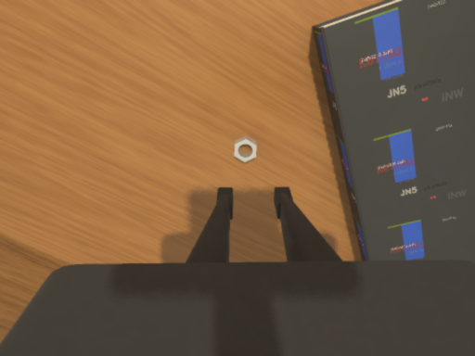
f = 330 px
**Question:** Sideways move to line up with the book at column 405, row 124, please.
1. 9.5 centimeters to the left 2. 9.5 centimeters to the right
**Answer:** 2

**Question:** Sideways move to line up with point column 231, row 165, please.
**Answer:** 1.3 centimeters to the left

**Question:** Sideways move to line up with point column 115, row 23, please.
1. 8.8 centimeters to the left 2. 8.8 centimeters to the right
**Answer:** 1

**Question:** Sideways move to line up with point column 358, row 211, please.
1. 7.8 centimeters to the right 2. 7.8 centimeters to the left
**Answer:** 1

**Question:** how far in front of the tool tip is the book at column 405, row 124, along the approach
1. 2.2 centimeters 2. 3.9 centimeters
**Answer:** 2

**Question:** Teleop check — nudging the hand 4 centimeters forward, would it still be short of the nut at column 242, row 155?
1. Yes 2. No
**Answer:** 1

